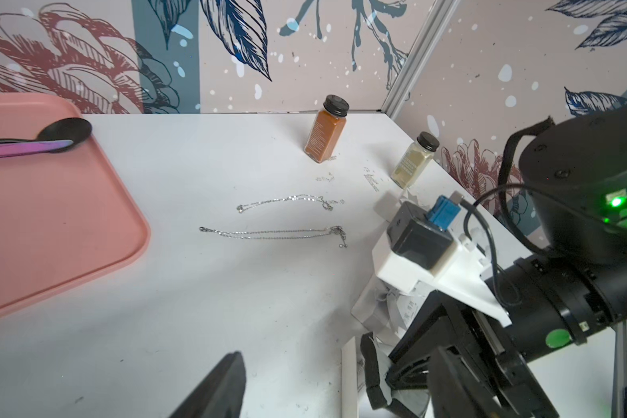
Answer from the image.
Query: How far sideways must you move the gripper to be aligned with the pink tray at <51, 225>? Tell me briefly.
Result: About 27.0 cm left.
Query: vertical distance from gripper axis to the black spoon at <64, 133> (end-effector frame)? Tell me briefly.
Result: Approximately 2.3 cm up.
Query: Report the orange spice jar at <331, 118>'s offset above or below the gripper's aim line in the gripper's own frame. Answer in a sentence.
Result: The orange spice jar at <331, 118> is 1.3 cm up.
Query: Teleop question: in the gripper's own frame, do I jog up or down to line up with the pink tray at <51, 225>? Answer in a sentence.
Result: To aim directly at the pink tray at <51, 225>, the end effector must shift, in its own frame, down.
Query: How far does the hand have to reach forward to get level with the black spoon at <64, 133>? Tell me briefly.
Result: 25.2 cm ahead.
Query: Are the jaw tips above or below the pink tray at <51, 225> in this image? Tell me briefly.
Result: The jaw tips appear below the pink tray at <51, 225> in the image.
